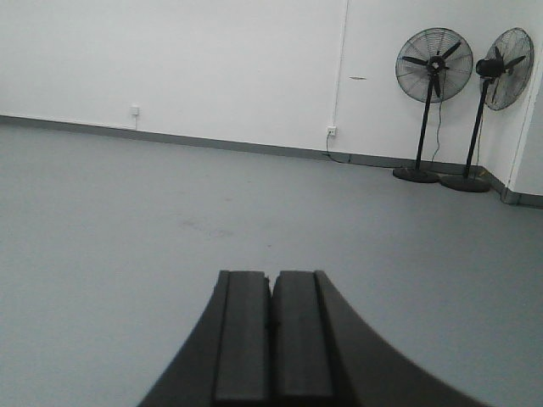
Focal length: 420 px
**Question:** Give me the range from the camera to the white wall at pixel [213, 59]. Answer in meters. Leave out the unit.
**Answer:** 3.948

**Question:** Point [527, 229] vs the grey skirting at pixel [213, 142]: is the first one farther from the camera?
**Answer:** No

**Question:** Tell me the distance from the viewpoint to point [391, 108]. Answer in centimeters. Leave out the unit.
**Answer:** 373.8

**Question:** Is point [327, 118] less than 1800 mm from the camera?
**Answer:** No

